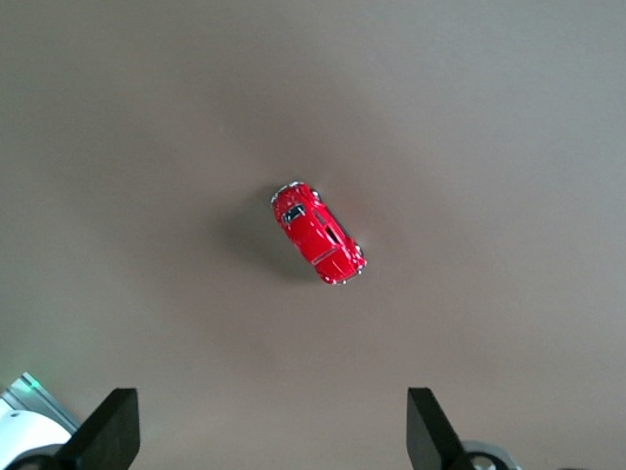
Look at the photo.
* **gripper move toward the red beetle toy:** Right: 1.2 centimeters; up: 4.5 centimeters; forward: 25.7 centimeters
